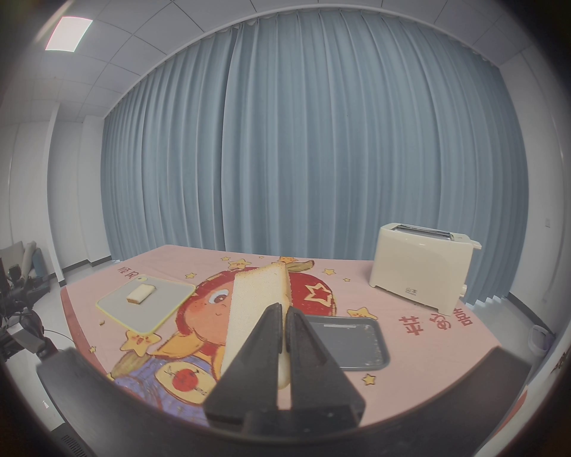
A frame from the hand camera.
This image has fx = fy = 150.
Along the optical axis, the spot at (250, 154) lies beyond the spot at (183, 332) by 31.7 in.
Seen from the camera, the spot at (205, 331) lies at a depth of 9.3 in.
In this photo, of the spot at (400, 314) and the spot at (395, 206), the one closer to the camera is the spot at (400, 314).
The depth at the spot at (287, 169) is 39.7 in.
The 3D distance between the spot at (183, 332) and the spot at (287, 169) comes to 39.7 in.
The camera sees the spot at (145, 240) at a depth of 61.4 in.
The distance separating the spot at (395, 206) and the spot at (400, 314) is roughly 35.1 in.
